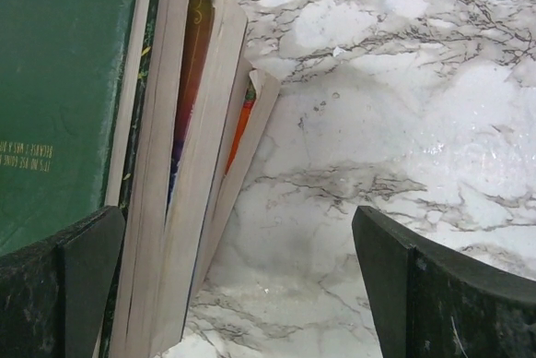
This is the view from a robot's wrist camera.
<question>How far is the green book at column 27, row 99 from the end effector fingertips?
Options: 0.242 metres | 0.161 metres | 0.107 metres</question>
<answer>0.107 metres</answer>
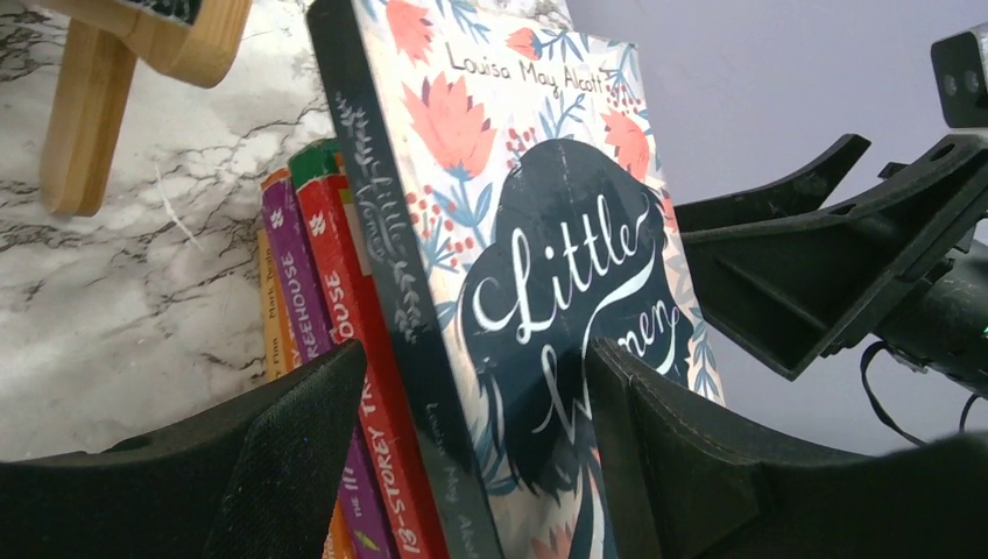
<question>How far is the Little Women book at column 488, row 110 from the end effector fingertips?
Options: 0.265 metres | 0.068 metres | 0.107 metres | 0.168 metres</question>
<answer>0.068 metres</answer>
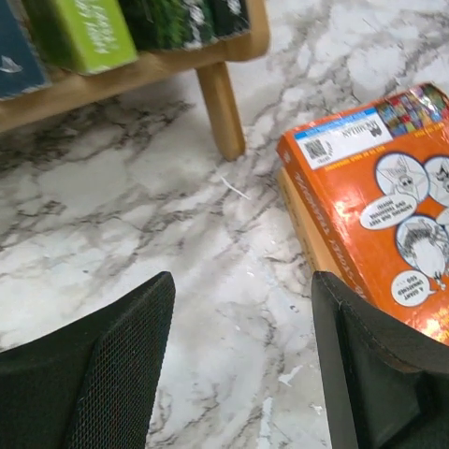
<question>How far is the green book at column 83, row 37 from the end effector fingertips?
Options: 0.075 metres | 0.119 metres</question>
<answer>0.119 metres</answer>
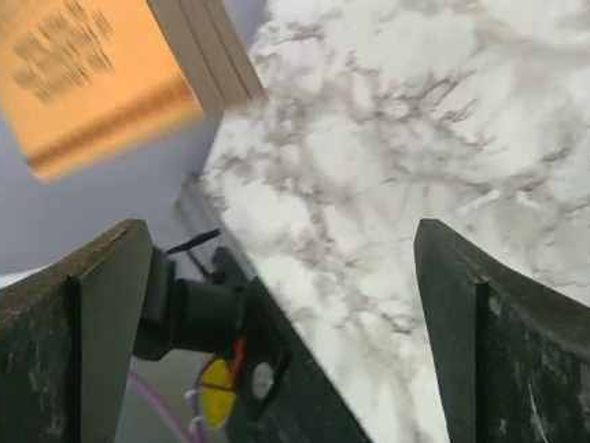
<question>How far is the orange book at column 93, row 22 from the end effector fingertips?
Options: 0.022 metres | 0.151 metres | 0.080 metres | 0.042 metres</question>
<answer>0.080 metres</answer>
